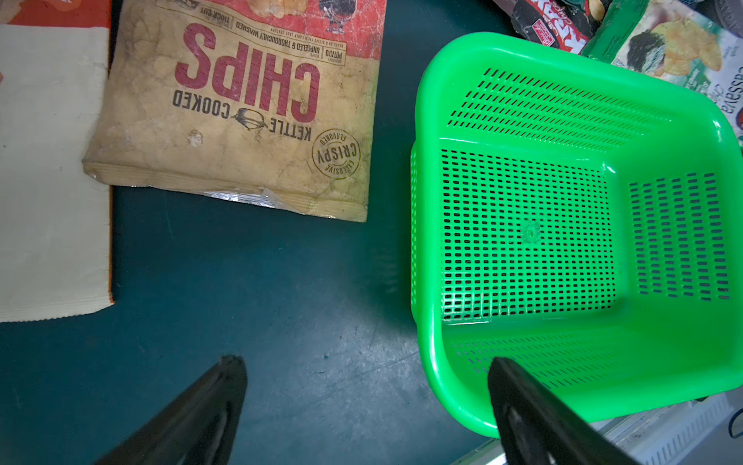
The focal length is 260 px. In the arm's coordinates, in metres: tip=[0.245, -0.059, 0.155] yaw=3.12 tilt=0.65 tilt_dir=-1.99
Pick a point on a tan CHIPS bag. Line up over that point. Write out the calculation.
Tan CHIPS bag: at (238, 113)
Where the gripper would land: (322, 306)
Offset right in the picture ≈ -0.073 m
Offset up in the picture ≈ 0.150 m
Picture right, in the arm's axes = (cos(yaw), sin(yaw)) = (cos(3.12), sin(3.12)) = (-1.000, 0.022)
Picture up, in the arm's axes = (-sin(yaw), cos(yaw)) = (-0.022, -1.000)
Move = offset right × picture right + offset up × picture up = -0.073 × (-1.000, 0.022) + 0.150 × (-0.022, -1.000) = (0.070, -0.152) m
Goal = tip + move = (0.245, -0.059) + (0.070, -0.152) = (0.315, -0.211) m
Distance to move = √(0.070² + (-0.152)²) = 0.167 m
Lined up before moving (within 0.02 m)? 0.167 ≥ 0.02, so no
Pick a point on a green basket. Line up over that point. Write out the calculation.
Green basket: at (576, 167)
Where the gripper would land: (322, 306)
Offset right in the picture ≈ 0.310 m
Offset up in the picture ≈ 0.146 m
Picture right, in the arm's axes = (cos(yaw), sin(yaw)) = (cos(3.12), sin(3.12)) = (-1.000, 0.022)
Picture up, in the arm's axes = (-sin(yaw), cos(yaw)) = (-0.022, -1.000)
Move = offset right × picture right + offset up × picture up = 0.310 × (-1.000, 0.022) + 0.146 × (-0.022, -1.000) = (-0.313, -0.139) m
Goal = tip + move = (0.245, -0.059) + (-0.313, -0.139) = (-0.068, -0.198) m
Distance to move = √((-0.313)² + (-0.139)²) = 0.342 m
Lined up before moving (within 0.02 m)? 0.342 ≥ 0.02, so no
